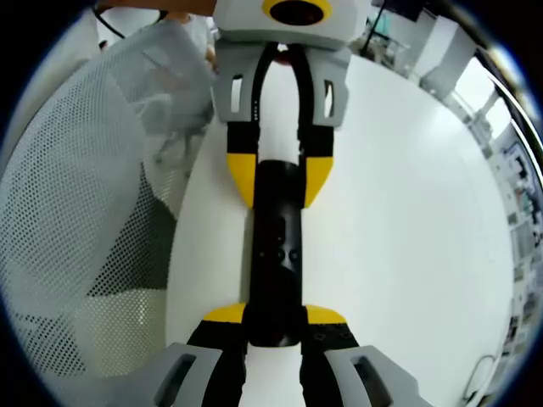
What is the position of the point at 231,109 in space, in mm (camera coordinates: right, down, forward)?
(-29, -74, 106)

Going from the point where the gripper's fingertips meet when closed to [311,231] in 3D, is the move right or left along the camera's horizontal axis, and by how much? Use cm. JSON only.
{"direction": "right", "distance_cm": 2.3}

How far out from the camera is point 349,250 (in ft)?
0.489

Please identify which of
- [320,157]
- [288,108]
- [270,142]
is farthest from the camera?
[288,108]

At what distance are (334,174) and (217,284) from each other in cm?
15.3

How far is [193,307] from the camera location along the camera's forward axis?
11.8cm

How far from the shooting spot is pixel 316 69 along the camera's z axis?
0.291 ft

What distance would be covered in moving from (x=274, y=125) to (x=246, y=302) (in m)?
0.188

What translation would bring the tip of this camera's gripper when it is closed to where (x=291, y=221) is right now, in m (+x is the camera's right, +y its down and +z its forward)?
(0.003, -0.051, 0.011)

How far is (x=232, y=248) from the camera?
0.139 meters

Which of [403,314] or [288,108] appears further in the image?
[288,108]

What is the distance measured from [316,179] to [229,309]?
0.109m

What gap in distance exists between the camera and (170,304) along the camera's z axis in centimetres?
11.5

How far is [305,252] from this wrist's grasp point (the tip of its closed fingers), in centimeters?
3.5

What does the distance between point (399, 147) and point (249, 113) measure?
0.240m

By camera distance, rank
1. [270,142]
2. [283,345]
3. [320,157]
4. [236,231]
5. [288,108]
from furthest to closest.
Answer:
[288,108] > [270,142] > [236,231] > [320,157] > [283,345]

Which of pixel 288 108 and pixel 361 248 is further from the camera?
pixel 288 108

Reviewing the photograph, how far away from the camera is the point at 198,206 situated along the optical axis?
148 mm

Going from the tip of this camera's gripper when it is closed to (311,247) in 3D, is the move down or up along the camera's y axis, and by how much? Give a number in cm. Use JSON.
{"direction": "up", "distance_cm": 3.0}

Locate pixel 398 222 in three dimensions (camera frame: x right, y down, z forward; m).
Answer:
(0.140, 0.007, 0.165)

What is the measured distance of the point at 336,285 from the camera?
0.450 feet

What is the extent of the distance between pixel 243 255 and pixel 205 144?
125mm

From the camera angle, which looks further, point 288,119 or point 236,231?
point 288,119

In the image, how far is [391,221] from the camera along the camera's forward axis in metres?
0.164

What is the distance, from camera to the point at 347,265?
144mm

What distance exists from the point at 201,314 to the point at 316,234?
11.6 cm

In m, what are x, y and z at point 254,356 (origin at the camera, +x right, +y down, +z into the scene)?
(-0.015, 0.110, 0.110)
